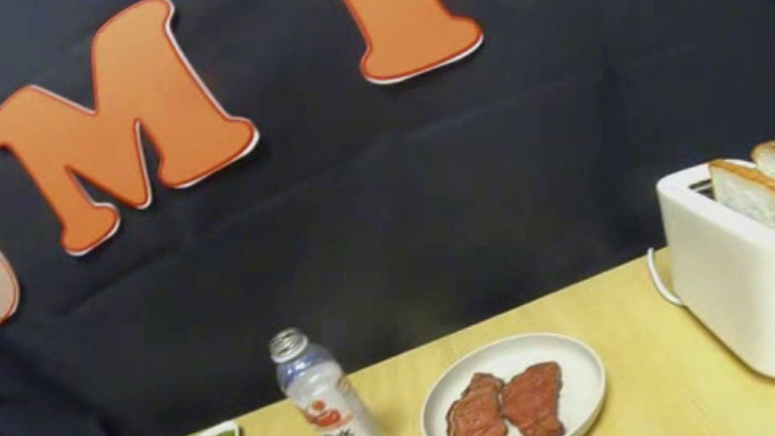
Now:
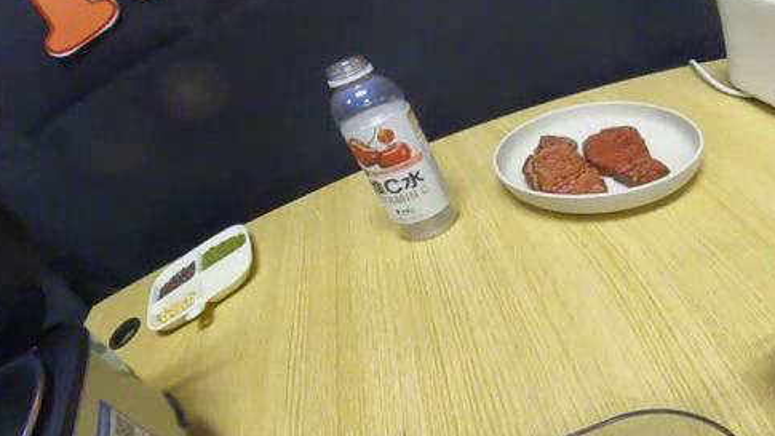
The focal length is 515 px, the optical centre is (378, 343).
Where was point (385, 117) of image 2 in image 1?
[318, 388]
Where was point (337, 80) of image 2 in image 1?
[281, 356]
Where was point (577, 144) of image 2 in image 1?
[501, 387]
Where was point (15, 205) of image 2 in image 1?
[48, 366]
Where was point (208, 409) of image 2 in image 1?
out of view
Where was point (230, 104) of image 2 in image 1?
[223, 311]
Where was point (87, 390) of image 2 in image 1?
out of view
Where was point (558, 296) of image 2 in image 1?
out of view
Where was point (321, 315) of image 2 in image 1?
out of view
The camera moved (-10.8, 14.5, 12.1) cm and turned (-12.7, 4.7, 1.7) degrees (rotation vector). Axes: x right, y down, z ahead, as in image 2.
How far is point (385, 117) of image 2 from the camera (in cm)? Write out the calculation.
Same point in image 1: (318, 388)
Lens distortion: too large to triangulate
Depth by eye: about 37.9 cm
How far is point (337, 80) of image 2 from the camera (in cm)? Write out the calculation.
Same point in image 1: (281, 356)
Lens distortion: too large to triangulate
Depth by eye: about 36.3 cm
